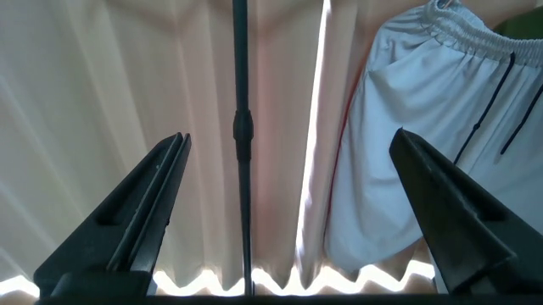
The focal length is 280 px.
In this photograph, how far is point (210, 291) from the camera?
3.532 ft

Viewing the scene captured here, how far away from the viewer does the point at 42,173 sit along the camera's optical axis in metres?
0.716

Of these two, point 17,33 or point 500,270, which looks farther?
point 17,33

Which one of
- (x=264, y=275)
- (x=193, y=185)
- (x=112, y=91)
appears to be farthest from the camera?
(x=264, y=275)

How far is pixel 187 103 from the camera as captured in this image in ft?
2.197

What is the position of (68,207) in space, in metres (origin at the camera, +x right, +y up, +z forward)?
(-0.571, -0.158, 0.794)

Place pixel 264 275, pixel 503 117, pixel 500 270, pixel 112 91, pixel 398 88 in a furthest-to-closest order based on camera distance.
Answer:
pixel 264 275 → pixel 112 91 → pixel 398 88 → pixel 503 117 → pixel 500 270

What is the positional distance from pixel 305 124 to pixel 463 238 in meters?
0.558

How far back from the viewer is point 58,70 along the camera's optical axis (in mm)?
583

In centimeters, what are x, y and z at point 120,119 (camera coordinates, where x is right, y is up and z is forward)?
(-34.1, 7.8, 64.7)

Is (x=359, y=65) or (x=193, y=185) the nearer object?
(x=359, y=65)

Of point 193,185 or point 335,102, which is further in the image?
point 193,185

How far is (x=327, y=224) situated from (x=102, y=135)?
0.675 m

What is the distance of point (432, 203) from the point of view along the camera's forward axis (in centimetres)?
12.1

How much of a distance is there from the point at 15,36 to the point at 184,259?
0.778m

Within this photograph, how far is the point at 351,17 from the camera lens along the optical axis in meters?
0.489

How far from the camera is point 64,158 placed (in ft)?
2.278

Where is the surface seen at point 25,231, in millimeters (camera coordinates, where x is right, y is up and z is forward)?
(-754, -249, 865)

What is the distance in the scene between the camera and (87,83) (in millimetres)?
621

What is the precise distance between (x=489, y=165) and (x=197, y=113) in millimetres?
596

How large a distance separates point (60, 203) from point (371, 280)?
3.551 ft

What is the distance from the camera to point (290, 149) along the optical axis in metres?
0.709

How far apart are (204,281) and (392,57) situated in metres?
1.020
